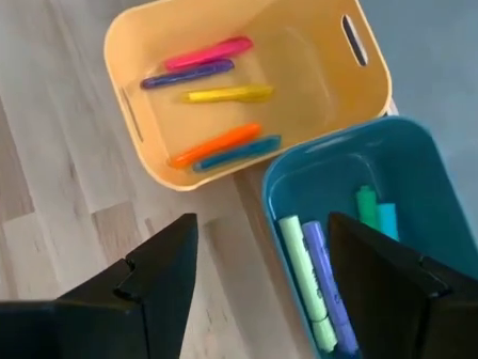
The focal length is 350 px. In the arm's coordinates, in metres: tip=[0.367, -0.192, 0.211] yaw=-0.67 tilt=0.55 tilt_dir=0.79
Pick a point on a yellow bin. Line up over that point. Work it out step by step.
Yellow bin: at (324, 38)
Where the gripper would land: (227, 230)
Offset right in the image ≈ 0.089 m
Offset up in the image ≈ 0.178 m
Image right, in the arm's axes = (cos(yaw), sin(yaw)) = (cos(-0.67), sin(-0.67)) = (0.784, -0.621)
Image up, in the arm's axes = (-sin(yaw), cos(yaw)) = (0.621, 0.784)
Move = offset right * image right + offset up * image up = 0.089 * (0.784, -0.621) + 0.178 * (0.621, 0.784) = (0.180, 0.084) m
New position = tip + move = (0.367, -0.192) + (0.180, 0.084) = (0.547, -0.108) m
Length of the move = sqrt(0.180^2 + 0.084^2) = 0.199 m
Lined up before the move (within 0.02 m)? 0.199 >= 0.02, so no
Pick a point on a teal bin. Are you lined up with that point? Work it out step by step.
Teal bin: at (441, 205)
Where the gripper would land: (227, 230)
Offset right in the image ≈ 0.170 m
Offset up in the image ≈ 0.020 m
Image right, in the arm's axes = (cos(yaw), sin(yaw)) = (cos(-0.67), sin(-0.67)) = (0.784, -0.621)
Image up, in the arm's axes = (-sin(yaw), cos(yaw)) = (0.621, 0.784)
Move = offset right * image right + offset up * image up = 0.170 * (0.784, -0.621) + 0.020 * (0.621, 0.784) = (0.146, -0.090) m
New position = tip + move = (0.367, -0.192) + (0.146, -0.090) = (0.513, -0.282) m
Length of the move = sqrt(0.146^2 + (-0.090)^2) = 0.172 m
Lined up (within 0.02 m)? 0.172 >= 0.02, so no
